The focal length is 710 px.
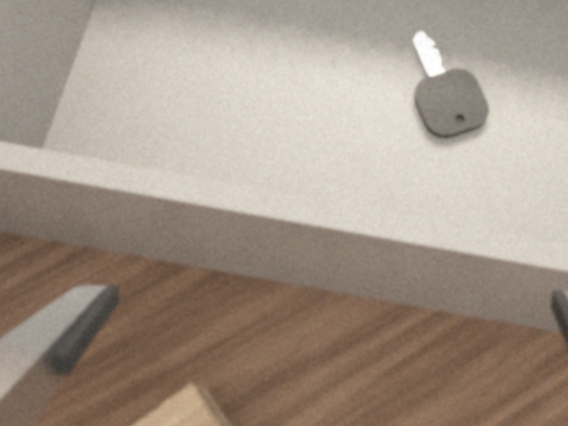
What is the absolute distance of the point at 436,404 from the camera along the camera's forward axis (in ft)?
0.840

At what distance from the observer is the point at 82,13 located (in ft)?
1.010

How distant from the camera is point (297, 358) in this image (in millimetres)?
266

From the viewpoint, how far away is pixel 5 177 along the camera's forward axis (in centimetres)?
21.6

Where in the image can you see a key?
[447, 95]

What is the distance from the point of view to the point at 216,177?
0.944 ft

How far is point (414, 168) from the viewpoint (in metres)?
0.283

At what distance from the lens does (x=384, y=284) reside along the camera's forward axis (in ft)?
0.805
